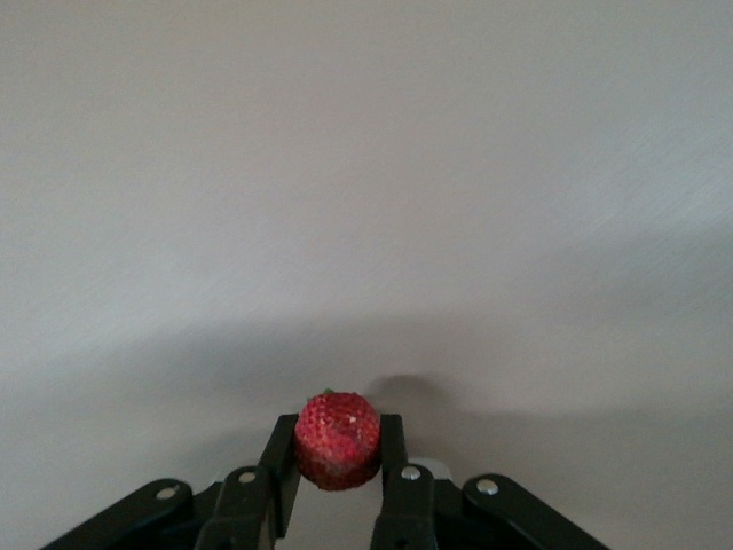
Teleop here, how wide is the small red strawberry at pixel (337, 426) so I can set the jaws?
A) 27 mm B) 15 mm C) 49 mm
A) 27 mm

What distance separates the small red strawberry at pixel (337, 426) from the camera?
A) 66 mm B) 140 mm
B) 140 mm

